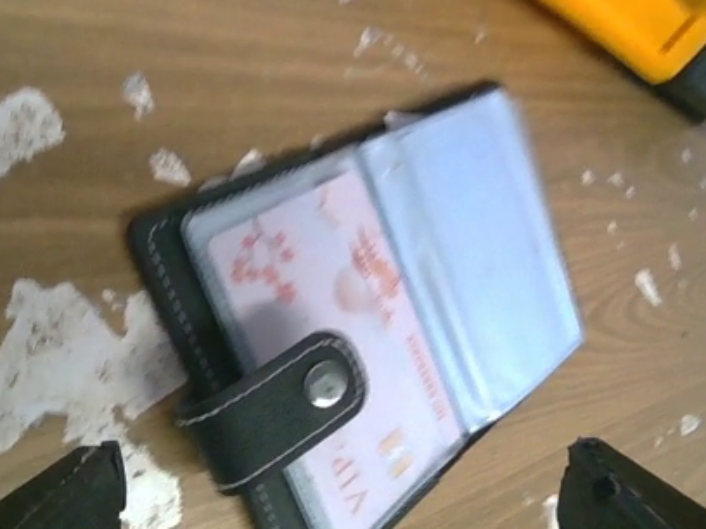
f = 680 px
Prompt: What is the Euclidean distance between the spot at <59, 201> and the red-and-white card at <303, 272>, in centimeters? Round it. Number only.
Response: 6

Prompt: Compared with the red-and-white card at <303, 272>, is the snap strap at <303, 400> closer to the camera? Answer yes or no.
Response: Yes

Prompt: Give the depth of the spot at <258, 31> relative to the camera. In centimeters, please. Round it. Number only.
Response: 18

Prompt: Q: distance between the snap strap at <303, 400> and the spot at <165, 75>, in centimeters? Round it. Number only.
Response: 9

